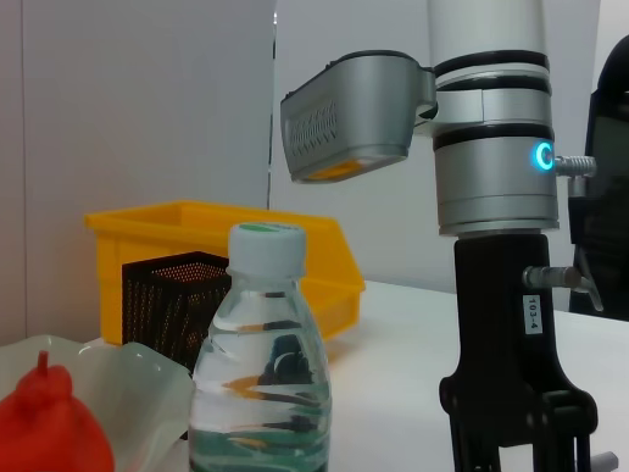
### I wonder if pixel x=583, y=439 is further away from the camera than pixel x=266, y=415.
yes

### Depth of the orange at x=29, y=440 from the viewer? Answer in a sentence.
It's roughly 39.4 cm from the lens.

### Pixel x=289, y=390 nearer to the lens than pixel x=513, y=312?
yes

